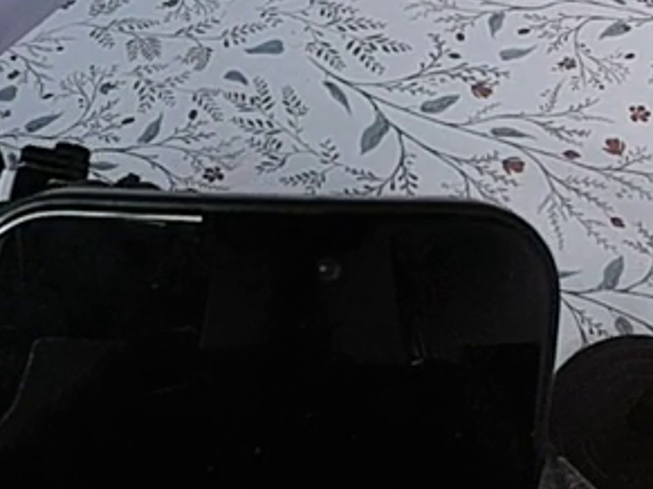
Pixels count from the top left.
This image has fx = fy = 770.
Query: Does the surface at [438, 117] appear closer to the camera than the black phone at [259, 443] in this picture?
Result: No
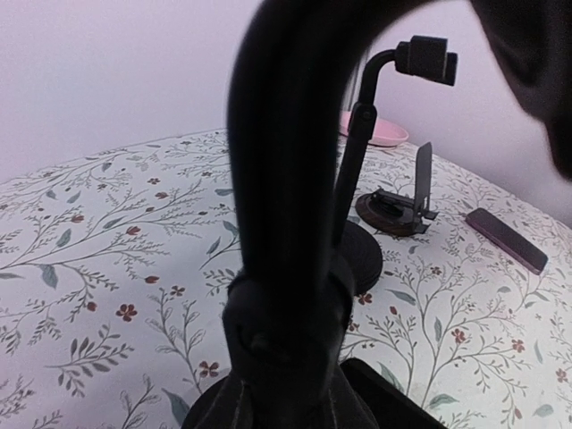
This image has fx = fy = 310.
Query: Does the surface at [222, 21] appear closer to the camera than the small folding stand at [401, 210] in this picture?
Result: No
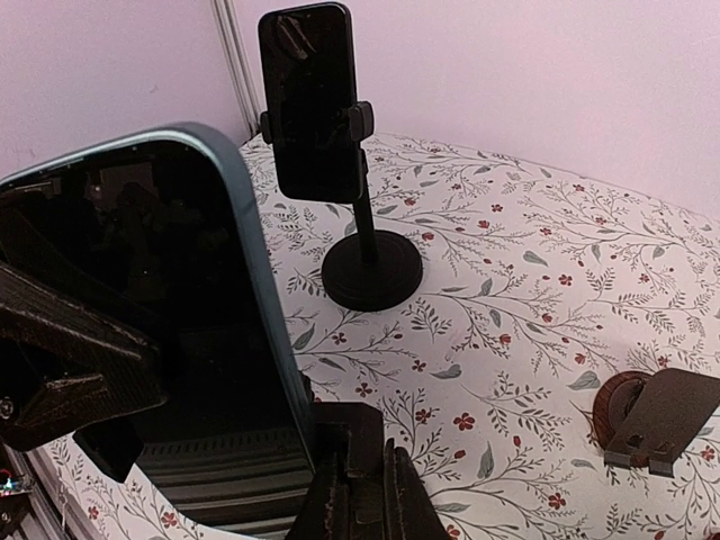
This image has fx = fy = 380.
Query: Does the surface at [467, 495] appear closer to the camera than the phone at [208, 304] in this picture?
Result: No
